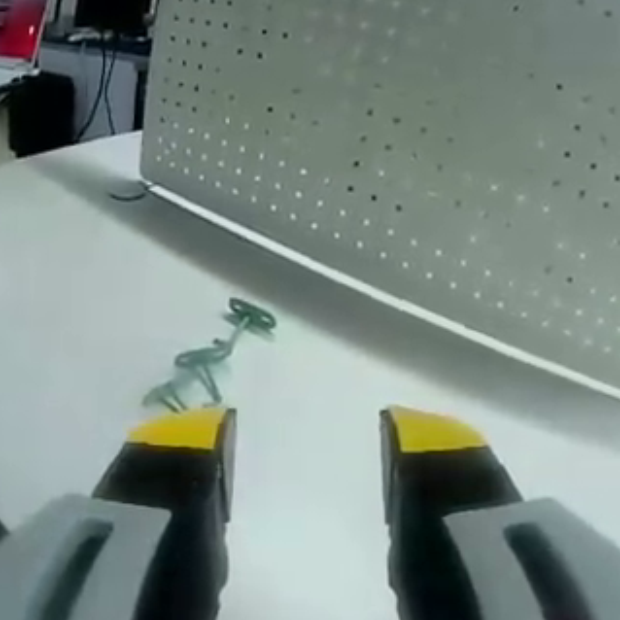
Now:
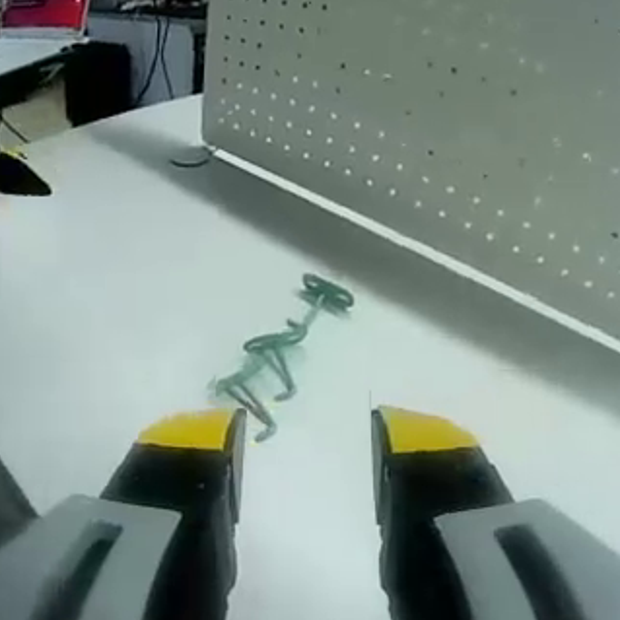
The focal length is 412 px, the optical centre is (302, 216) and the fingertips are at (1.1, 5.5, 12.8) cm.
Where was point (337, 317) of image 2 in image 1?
[260, 337]
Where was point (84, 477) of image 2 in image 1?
[38, 488]
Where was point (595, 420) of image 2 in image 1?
[518, 428]
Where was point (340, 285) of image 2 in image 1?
[264, 308]
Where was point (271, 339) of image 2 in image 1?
[198, 354]
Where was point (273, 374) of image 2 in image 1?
[201, 386]
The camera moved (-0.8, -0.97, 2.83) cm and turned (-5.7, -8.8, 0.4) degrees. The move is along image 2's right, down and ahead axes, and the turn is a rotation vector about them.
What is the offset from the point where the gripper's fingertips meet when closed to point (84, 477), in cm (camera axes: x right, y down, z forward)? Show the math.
Same point in image 1: (38, 488)
Lens distortion: too large to triangulate
Depth ≈ 16.9 cm
Right of the camera ≈ -12.0 cm
Down from the camera ≈ 14.3 cm
From the fingertips = (right, down, depth) - fingertips = (-12.0, 14.3, 16.9) - (1.1, 5.5, 12.8) = (-13.1, 8.8, 4.1) cm
Between the fingers? no
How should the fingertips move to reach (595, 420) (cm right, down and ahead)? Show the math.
Same point in image 1: (518, 428)
Lens distortion: too large to triangulate
Depth ≈ 22.9 cm
Right of the camera ≈ 22.7 cm
Down from the camera ≈ 15.8 cm
From the fingertips = (right, down, depth) - fingertips = (22.7, 15.8, 22.9) - (1.1, 5.5, 12.8) = (21.6, 10.3, 10.1) cm
Between the fingers? no
